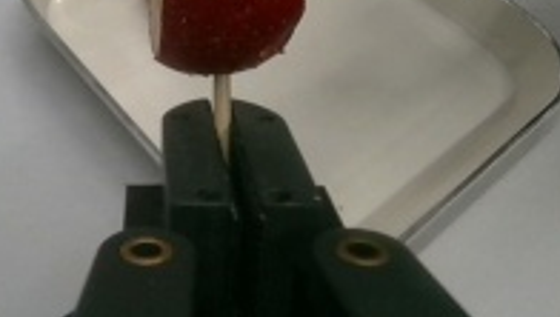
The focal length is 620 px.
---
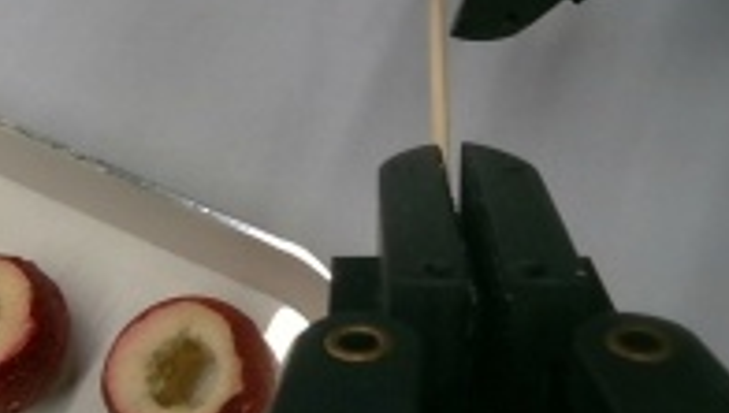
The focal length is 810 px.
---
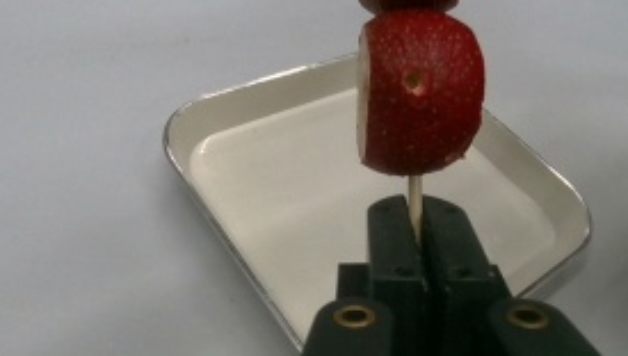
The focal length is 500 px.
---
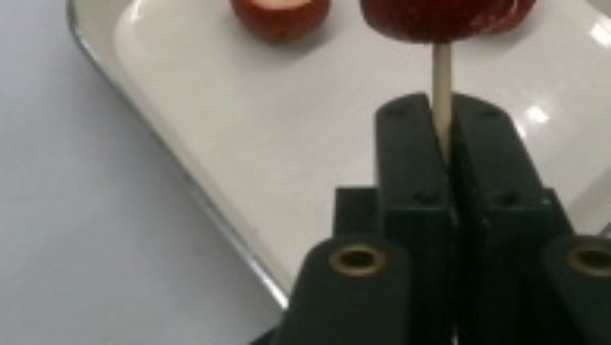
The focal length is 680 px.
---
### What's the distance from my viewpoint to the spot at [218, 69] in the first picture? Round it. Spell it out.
nine centimetres

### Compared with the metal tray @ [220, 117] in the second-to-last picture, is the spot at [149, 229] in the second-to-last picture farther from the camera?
nope

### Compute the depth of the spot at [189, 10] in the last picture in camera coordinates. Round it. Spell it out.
twenty-one centimetres

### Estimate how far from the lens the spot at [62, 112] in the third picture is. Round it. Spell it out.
twenty-four centimetres

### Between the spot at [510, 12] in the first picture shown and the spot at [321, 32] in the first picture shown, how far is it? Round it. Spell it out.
seven centimetres

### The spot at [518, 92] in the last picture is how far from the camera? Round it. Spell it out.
twenty centimetres

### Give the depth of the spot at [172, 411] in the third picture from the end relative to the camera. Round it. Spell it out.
fifteen centimetres

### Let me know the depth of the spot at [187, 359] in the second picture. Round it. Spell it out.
fifteen centimetres

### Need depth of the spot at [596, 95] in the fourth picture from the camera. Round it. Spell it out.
twenty centimetres

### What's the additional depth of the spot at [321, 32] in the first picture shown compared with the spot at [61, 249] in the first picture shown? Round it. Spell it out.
seven centimetres

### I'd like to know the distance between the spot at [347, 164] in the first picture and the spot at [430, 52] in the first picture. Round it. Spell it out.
seven centimetres

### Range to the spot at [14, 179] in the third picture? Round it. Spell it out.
twenty-one centimetres

